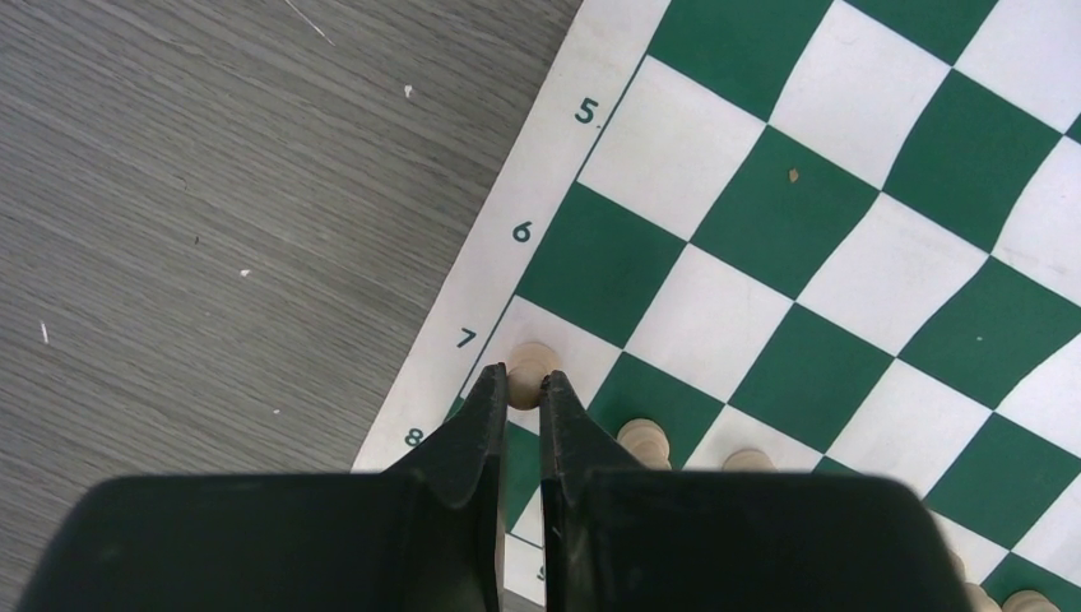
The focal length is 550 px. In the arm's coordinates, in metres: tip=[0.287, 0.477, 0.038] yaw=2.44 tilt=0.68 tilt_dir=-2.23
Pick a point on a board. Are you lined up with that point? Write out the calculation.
Board: at (775, 235)
Going straight down, the gripper lands at: (525, 360)
Error right in the picture ≈ 0.071 m
Error up in the picture ≈ 0.038 m
Picture right, in the arm's axes = (cos(yaw), sin(yaw)) = (cos(2.44), sin(2.44)) = (-0.764, 0.645)
Picture up, in the arm's axes = (-sin(yaw), cos(yaw)) = (-0.645, -0.764)
Move = error right × picture right + error up × picture up = 0.071 × (-0.764, 0.645) + 0.038 × (-0.645, -0.764) = (-0.079, 0.017) m
Goal = tip + move = (0.287, 0.477) + (-0.079, 0.017) = (0.208, 0.494) m
Distance to move = √((-0.079)² + 0.017²) = 0.081 m
Lined up (within 0.02 m)? 0.081 ≥ 0.02, so no
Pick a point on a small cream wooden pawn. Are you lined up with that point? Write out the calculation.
Small cream wooden pawn: at (640, 436)
Going straight down, the gripper lands at: (525, 360)
Error right in the picture ≈ 0.035 m
Error up in the picture ≈ -0.023 m
Picture right, in the arm's axes = (cos(yaw), sin(yaw)) = (cos(2.44), sin(2.44)) = (-0.764, 0.645)
Picture up, in the arm's axes = (-sin(yaw), cos(yaw)) = (-0.645, -0.764)
Move = error right × picture right + error up × picture up = 0.035 × (-0.764, 0.645) + (-0.023) × (-0.645, -0.764) = (-0.012, 0.040) m
Goal = tip + move = (0.287, 0.477) + (-0.012, 0.040) = (0.275, 0.517) m
Distance to move = √((-0.012)² + 0.040²) = 0.042 m
Lined up (within 0.02 m)? 0.042 ≥ 0.02, so no
